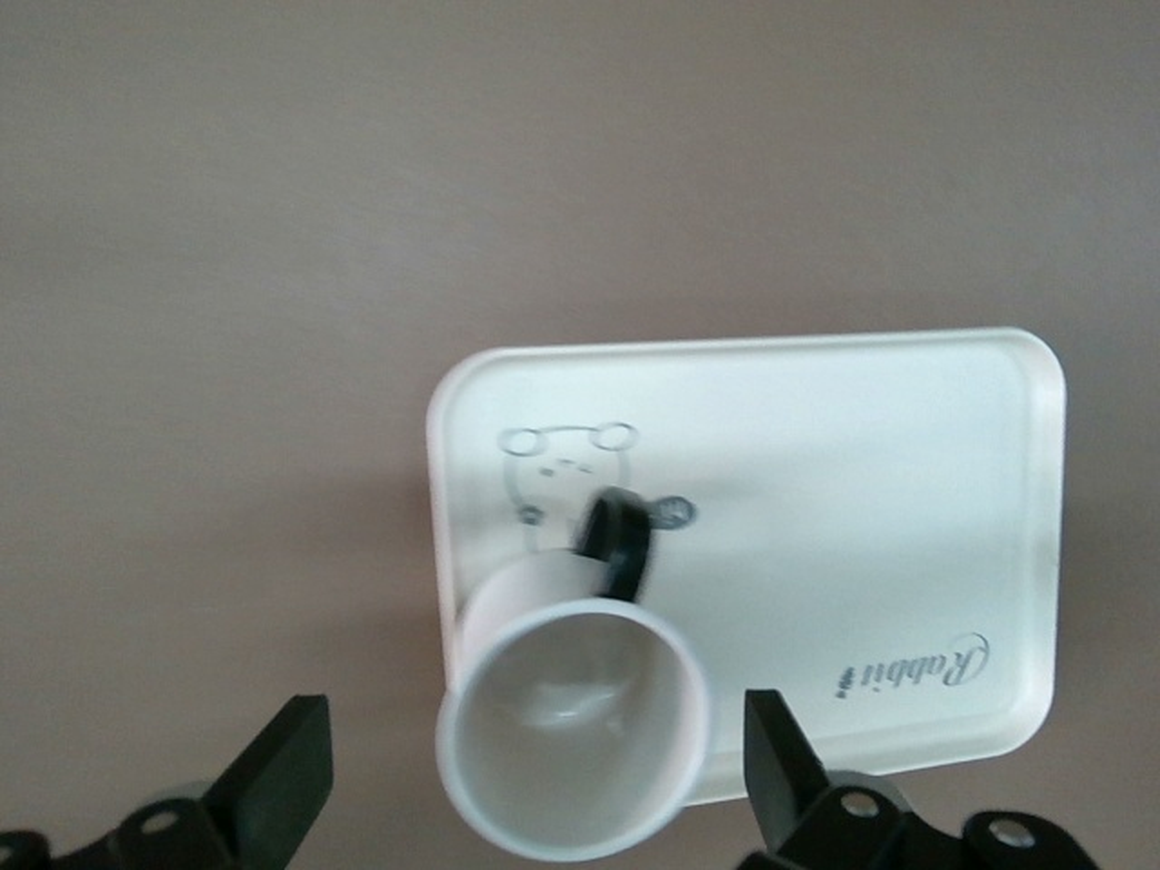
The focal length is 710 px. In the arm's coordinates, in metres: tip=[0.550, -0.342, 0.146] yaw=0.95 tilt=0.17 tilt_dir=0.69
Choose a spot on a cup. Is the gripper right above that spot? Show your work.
Cup: at (571, 727)
Spot straight below the gripper: (505, 537)
Offset right in the picture ≈ 0.026 m
Offset up in the picture ≈ -0.083 m
Picture right, in the arm's axes = (cos(yaw), sin(yaw)) = (cos(0.95), sin(0.95)) = (0.582, 0.813)
Picture up, in the arm's axes = (-sin(yaw), cos(yaw)) = (-0.813, 0.582)
Move = offset right × picture right + offset up × picture up = 0.026 × (0.582, 0.813) + (-0.083) × (-0.813, 0.582) = (0.083, -0.027) m
Target = tip + move = (0.550, -0.342) + (0.083, -0.027) = (0.633, -0.369) m
Distance to move = √(0.083² + (-0.027)²) = 0.087 m
Lined up (within 0.02 m)? 0.087 ≥ 0.02, so no
